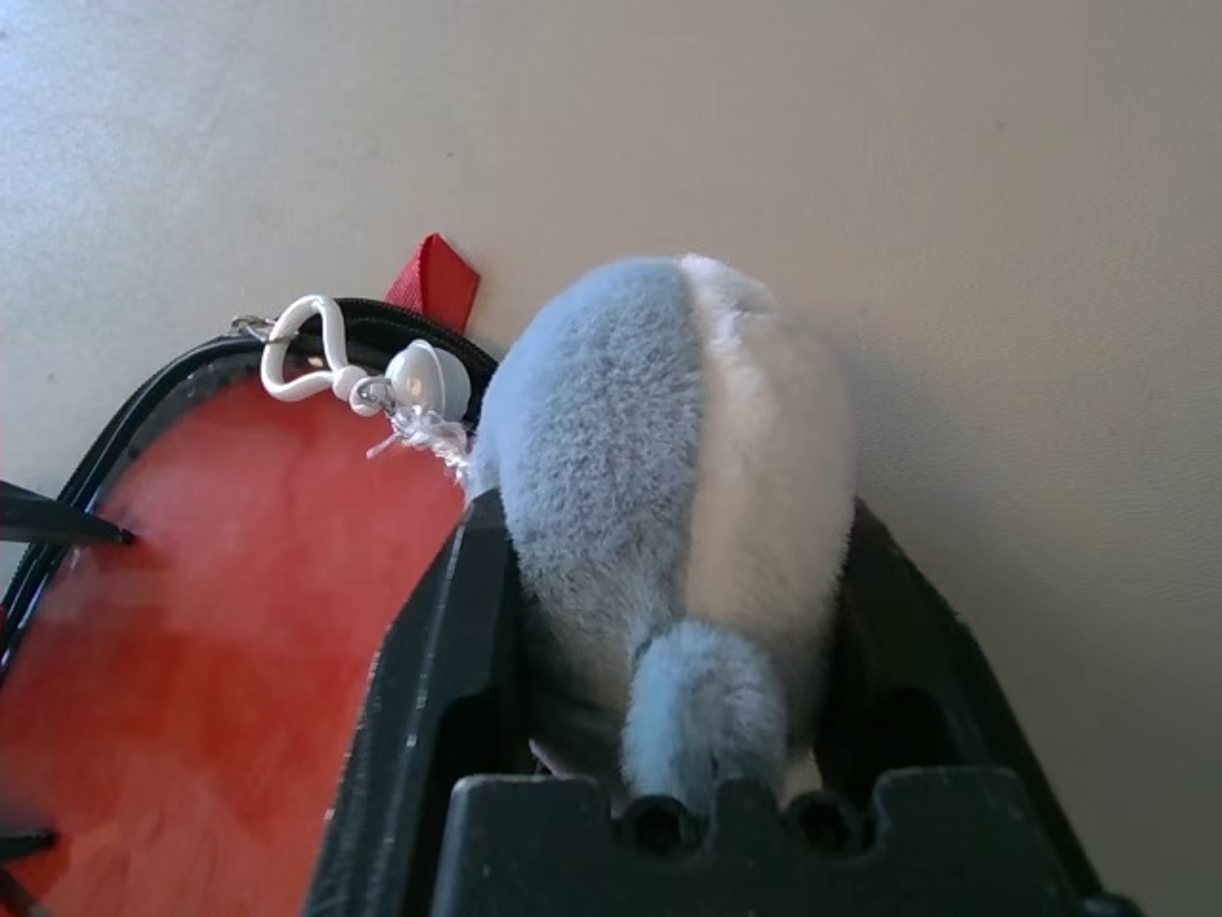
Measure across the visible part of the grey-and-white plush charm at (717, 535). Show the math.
Physical size ≈ 4.5 cm
Endpoints: (503, 500), (844, 557)
Size in the image = sqrt((844 - 503)^2 + (557 - 500)^2) = 346 px
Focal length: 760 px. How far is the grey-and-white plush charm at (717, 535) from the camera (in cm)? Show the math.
Distance from the camera = focal length * physical size / size in the image = 760 * 4.5 / 346 = 9.9 cm
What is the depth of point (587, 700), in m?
0.093
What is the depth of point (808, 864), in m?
0.057
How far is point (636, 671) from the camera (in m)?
0.087
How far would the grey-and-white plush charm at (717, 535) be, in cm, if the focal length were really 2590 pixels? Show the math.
Distance from the camera = focal length * physical size / size in the image = 2590 * 4.5 / 346 = 33.7 cm
